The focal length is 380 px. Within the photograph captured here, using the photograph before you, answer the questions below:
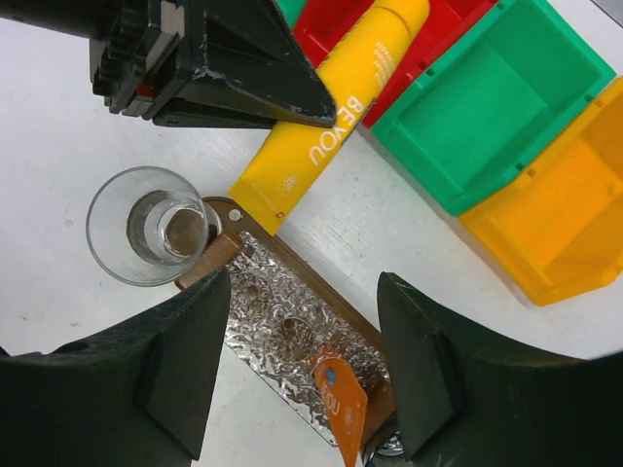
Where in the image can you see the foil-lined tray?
(332, 298)

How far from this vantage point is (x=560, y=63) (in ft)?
1.185

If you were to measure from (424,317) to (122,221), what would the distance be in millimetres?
265

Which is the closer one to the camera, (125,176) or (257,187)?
(257,187)

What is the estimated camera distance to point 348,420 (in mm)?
226

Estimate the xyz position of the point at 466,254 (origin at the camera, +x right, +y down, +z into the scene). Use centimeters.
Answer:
(16.6, 2.4, 40.3)

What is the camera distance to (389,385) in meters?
0.292

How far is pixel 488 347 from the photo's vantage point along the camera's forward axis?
0.245ft

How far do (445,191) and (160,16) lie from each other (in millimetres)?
313

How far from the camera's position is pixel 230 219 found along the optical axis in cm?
37.1

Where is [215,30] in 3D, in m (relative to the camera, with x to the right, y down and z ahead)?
(-0.035, -0.074, 0.141)

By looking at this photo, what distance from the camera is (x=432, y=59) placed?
33.1 cm

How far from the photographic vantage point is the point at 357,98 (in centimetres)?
18.9

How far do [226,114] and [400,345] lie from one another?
0.404ft

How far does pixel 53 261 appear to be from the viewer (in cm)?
39.3

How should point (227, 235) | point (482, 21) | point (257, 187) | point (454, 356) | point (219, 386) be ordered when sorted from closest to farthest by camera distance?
point (454, 356) < point (257, 187) < point (227, 235) < point (482, 21) < point (219, 386)

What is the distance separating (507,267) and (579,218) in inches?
4.33

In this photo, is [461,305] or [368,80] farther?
[461,305]

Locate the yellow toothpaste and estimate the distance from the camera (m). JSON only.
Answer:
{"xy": [308, 156], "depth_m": 0.182}
